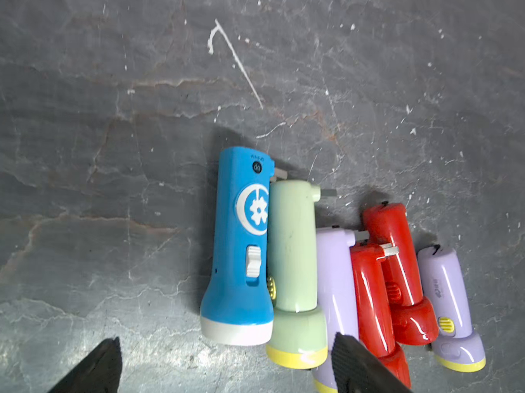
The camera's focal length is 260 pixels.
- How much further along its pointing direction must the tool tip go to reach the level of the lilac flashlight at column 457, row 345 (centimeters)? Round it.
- roughly 12 cm
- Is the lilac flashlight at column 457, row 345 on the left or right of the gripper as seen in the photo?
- right
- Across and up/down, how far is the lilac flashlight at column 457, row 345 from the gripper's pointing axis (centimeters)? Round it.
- 25 cm right / 16 cm down
